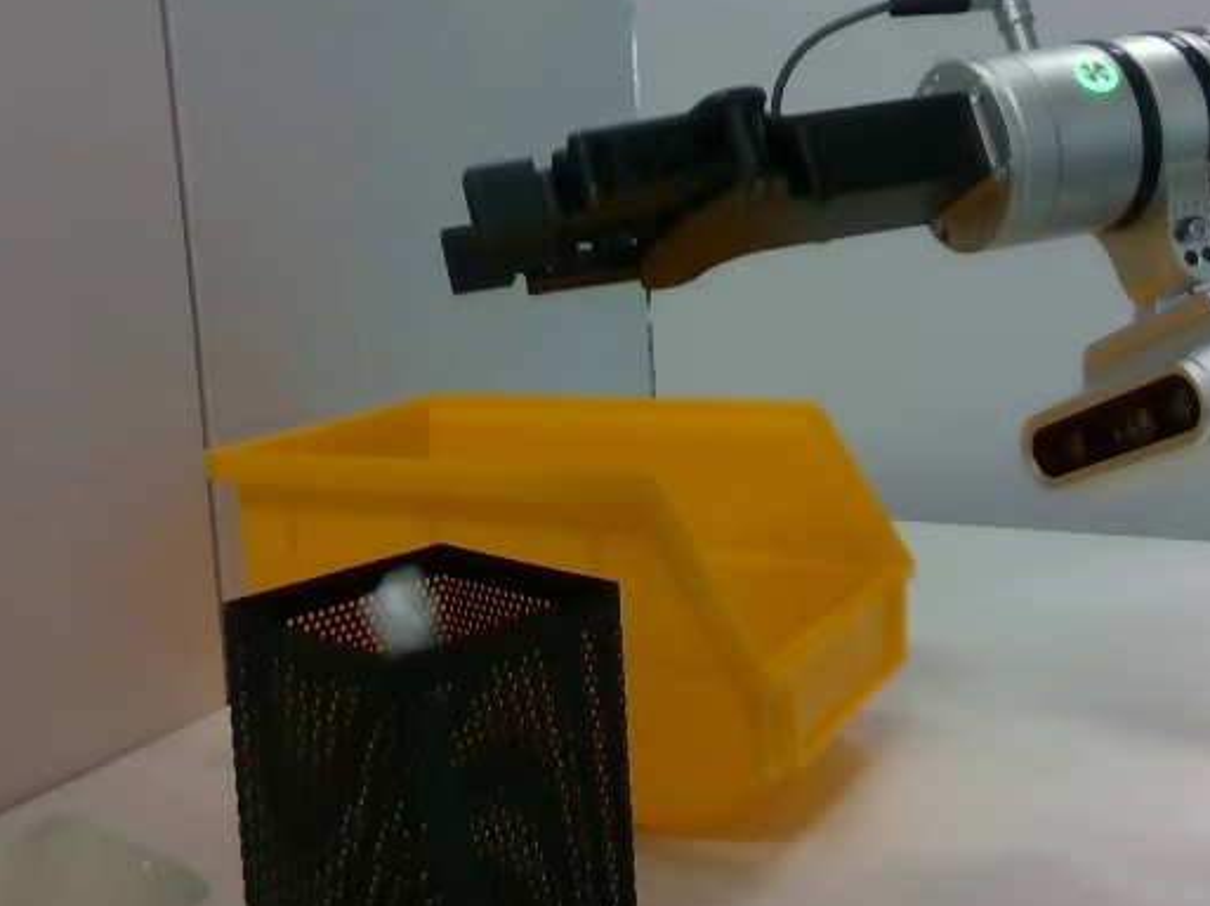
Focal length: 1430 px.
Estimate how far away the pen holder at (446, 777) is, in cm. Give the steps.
True span ≈ 9.6 cm
Opposite edges: (234, 748), (625, 727)
Span in pixels = sqrt((625 - 234)^2 + (748 - 727)^2) = 392 px
Distance from the camera = focal length * true span / span in pixels = 1430 * 9.6 / 392 = 35.0 cm
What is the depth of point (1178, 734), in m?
0.519
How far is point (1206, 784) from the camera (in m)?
0.478
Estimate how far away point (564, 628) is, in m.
0.340
